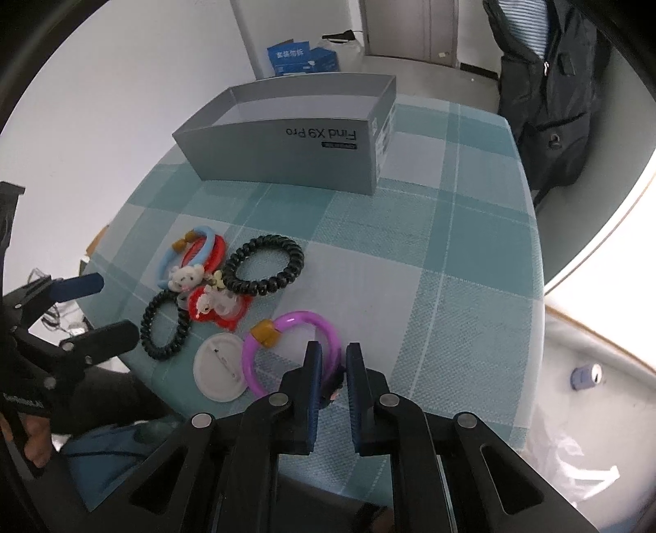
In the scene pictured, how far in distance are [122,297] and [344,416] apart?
0.695 ft

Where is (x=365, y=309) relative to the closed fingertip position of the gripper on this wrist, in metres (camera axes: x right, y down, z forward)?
(0.016, -0.023, 0.008)

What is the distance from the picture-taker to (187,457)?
1.83 inches

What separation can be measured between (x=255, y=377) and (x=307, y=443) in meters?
0.071

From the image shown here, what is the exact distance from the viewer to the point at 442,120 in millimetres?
211

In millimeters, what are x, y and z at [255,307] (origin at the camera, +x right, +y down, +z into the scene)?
(-48, 14, 148)

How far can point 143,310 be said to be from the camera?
6.30 inches

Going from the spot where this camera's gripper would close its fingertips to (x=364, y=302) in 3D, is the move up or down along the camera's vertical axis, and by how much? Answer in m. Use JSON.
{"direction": "up", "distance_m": 0.026}

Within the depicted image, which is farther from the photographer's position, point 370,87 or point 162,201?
point 162,201

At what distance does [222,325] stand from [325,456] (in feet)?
0.315

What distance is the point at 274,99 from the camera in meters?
0.207

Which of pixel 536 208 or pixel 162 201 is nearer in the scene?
pixel 162 201

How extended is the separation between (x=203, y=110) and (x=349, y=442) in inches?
11.68

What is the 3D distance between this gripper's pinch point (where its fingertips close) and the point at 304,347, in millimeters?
18

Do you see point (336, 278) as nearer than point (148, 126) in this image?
Yes

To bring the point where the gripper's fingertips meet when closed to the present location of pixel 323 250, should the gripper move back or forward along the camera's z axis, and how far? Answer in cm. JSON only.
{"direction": "forward", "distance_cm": 2.9}

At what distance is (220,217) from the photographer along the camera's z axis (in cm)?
18.8

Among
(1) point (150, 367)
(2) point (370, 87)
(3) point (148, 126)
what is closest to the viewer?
(1) point (150, 367)

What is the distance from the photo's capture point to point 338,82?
0.174m

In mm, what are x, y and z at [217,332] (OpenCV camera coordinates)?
(-74, 30, 144)

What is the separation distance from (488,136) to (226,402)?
12.58 inches

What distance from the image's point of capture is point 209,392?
0.125 meters

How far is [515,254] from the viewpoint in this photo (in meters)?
0.135

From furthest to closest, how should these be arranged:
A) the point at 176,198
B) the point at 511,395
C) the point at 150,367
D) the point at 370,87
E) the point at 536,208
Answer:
the point at 536,208, the point at 176,198, the point at 370,87, the point at 150,367, the point at 511,395

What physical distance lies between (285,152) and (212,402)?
0.170 m

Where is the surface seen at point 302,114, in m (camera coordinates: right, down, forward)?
(-0.033, -0.176, 0.217)

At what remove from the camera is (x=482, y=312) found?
0.407ft
